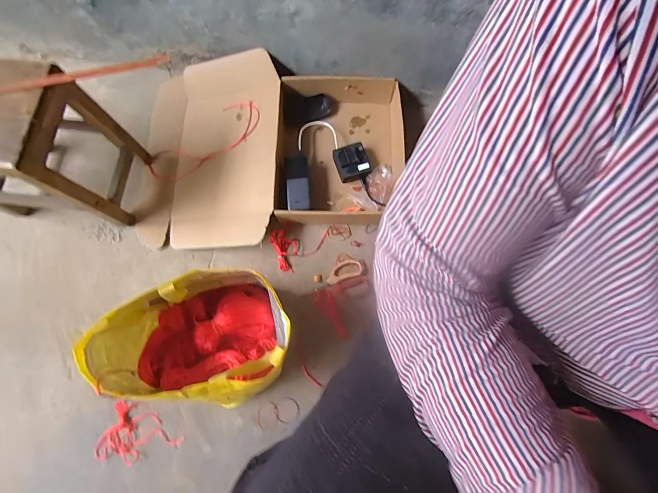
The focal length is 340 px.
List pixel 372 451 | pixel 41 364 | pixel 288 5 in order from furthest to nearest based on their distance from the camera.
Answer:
pixel 41 364
pixel 288 5
pixel 372 451

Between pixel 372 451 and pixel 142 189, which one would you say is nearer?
pixel 372 451

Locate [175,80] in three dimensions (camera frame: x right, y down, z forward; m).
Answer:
(-0.357, -0.387, 0.796)

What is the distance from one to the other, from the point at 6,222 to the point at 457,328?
1000 millimetres

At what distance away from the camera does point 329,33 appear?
67.9cm

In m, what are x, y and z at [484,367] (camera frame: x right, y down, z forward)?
(0.102, 0.079, 0.224)

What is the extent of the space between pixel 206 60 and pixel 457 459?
87.5cm

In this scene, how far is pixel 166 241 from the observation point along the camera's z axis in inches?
29.97

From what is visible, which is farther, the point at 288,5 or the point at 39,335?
the point at 39,335

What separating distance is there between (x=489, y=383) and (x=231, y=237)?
594 mm

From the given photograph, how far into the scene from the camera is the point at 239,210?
0.745 meters

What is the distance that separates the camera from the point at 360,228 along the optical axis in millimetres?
773

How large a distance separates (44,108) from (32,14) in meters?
0.450

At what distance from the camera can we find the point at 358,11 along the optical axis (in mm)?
630

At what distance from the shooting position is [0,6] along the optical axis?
0.774 metres

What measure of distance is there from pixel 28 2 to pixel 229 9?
0.457 metres

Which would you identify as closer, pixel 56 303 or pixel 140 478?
pixel 140 478

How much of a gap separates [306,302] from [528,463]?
1.803 feet

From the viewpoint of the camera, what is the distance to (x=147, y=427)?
665mm

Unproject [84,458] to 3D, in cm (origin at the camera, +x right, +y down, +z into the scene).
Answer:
(-45.1, 39.1, 62.9)

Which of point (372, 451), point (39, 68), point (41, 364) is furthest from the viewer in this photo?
point (41, 364)

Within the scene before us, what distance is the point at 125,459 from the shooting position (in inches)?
25.08

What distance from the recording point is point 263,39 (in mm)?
720
